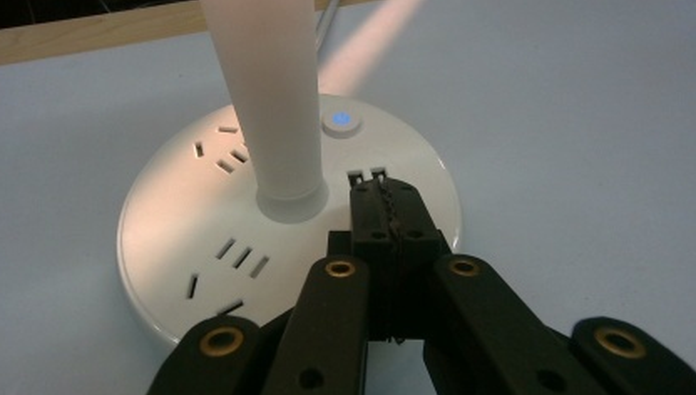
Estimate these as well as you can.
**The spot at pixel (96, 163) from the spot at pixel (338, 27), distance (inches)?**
6.7

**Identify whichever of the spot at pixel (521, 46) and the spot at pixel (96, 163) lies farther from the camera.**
spot at pixel (521, 46)

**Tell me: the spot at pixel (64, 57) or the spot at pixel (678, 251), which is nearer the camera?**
spot at pixel (678, 251)

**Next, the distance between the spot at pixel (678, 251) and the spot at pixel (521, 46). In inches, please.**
6.1

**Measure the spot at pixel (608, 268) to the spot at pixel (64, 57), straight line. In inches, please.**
12.3

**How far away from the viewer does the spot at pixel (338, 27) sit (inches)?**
9.8

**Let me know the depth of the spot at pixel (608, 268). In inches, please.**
5.6

